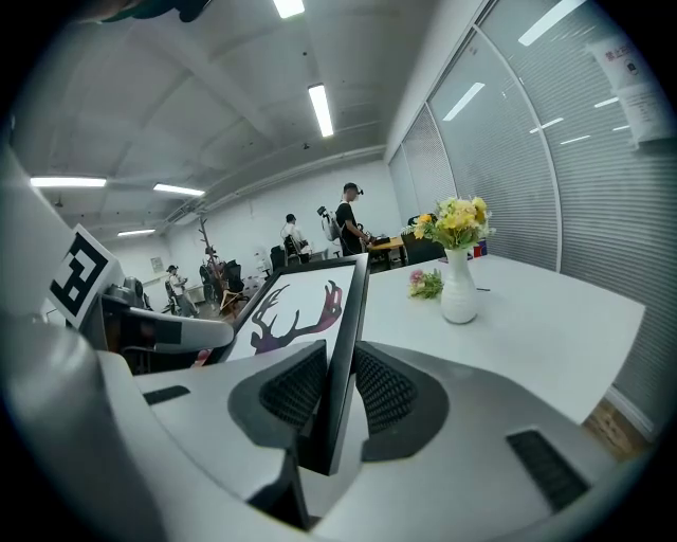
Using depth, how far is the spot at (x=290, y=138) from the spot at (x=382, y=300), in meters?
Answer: 4.218 meters.
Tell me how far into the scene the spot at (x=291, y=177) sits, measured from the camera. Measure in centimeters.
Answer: 381.0 centimeters.
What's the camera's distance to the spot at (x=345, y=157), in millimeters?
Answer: 3190 millimeters.
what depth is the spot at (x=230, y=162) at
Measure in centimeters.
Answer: 322.0 centimeters.
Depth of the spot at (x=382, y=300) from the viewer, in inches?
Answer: 25.1 inches.
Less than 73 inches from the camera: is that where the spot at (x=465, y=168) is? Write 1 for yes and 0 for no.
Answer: 1
